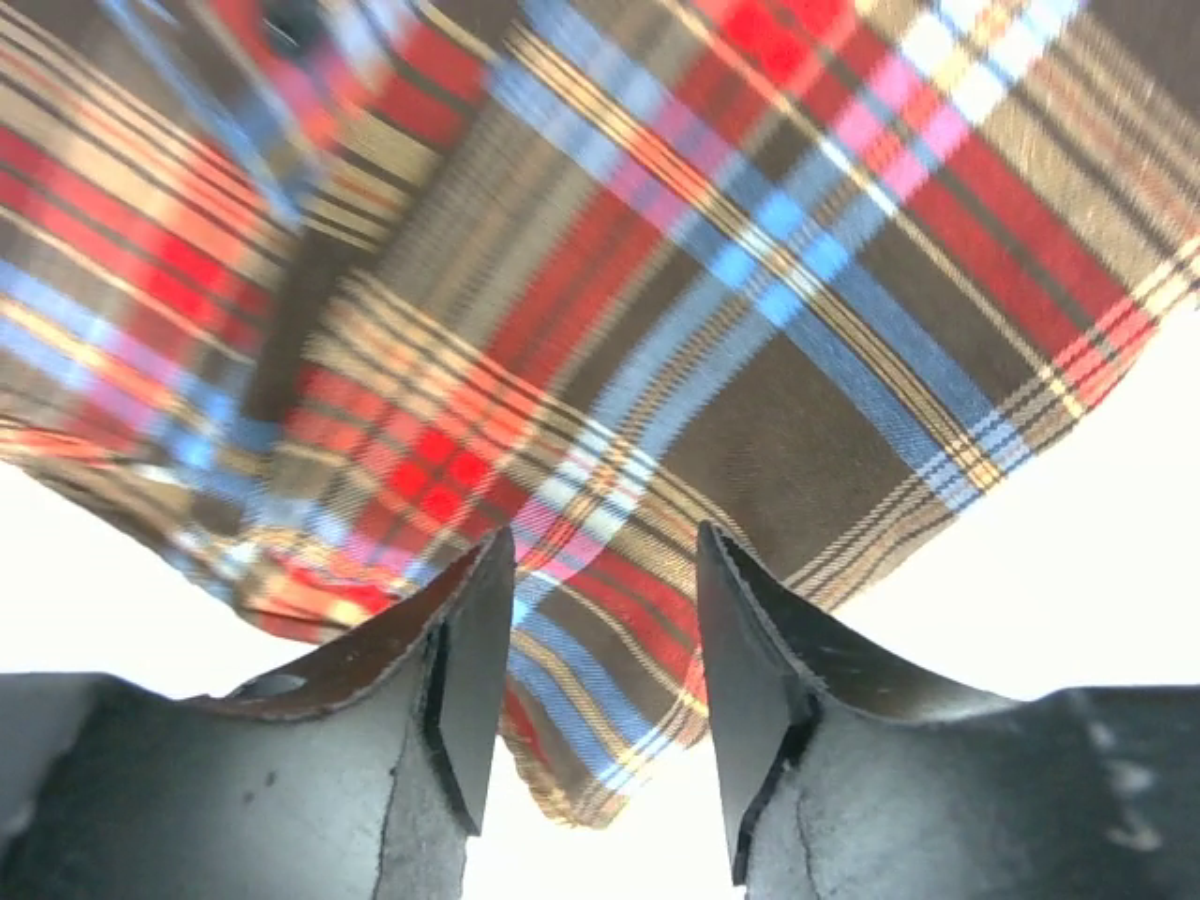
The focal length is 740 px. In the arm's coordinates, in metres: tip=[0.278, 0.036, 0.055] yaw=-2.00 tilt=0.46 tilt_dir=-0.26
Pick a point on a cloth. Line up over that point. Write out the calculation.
Cloth: at (582, 750)
Going straight down, the gripper lands at: (615, 470)
Offset right in the image ≈ -0.009 m
Offset up in the image ≈ -0.086 m
Image right, in the arm's axes = (cos(yaw), sin(yaw)) = (cos(-2.00), sin(-2.00)) = (-0.416, -0.909)
Image up, in the arm's axes = (-sin(yaw), cos(yaw)) = (0.909, -0.416)
Move = offset right · image right + offset up · image up = -0.009 · (-0.416, -0.909) + (-0.086) · (0.909, -0.416) = (-0.074, 0.044) m
New position = tip + move = (0.278, 0.036) + (-0.074, 0.044) = (0.204, 0.080) m
Distance to move = √((-0.074)² + 0.044²) = 0.086 m
Lined up already (within 0.02 m)? 0.086 ≥ 0.02, so no
